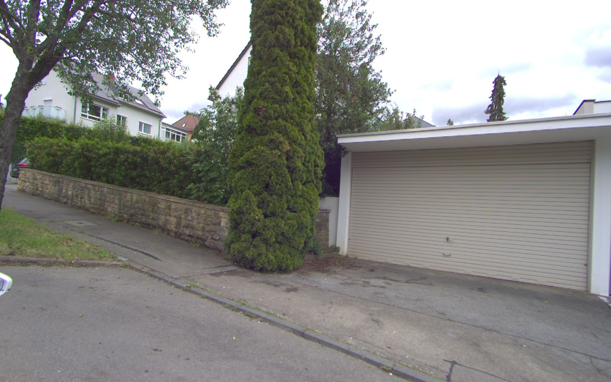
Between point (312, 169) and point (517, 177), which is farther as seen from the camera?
point (517, 177)

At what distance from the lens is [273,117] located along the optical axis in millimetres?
5927

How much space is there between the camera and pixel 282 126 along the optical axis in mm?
5980

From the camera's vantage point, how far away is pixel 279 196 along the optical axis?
6179 millimetres

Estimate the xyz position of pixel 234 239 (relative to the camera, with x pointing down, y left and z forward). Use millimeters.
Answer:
(751, 1426, 6156)

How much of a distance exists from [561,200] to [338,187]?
5.50m

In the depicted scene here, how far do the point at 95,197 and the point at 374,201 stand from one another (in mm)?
8529

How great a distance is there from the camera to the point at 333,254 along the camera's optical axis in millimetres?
8985

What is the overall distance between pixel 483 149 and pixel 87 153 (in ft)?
38.6

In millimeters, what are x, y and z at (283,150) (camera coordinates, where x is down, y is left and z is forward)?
(-890, 450, 5931)

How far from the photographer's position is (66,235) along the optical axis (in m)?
6.42

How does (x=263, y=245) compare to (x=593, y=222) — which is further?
(x=593, y=222)

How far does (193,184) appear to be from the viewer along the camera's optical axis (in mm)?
7433

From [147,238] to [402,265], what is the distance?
251 inches

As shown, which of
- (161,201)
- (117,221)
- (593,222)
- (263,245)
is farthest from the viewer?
(117,221)

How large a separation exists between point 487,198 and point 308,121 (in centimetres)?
466

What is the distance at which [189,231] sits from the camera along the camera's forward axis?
741 centimetres

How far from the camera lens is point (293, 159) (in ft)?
20.1

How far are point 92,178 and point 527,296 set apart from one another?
12.7 metres

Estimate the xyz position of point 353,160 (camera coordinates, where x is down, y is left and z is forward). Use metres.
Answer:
(-1.12, -1.38, 9.30)

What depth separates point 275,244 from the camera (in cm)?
618

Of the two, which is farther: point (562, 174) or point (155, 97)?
point (155, 97)

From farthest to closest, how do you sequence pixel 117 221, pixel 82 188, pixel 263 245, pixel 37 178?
pixel 37 178
pixel 82 188
pixel 117 221
pixel 263 245
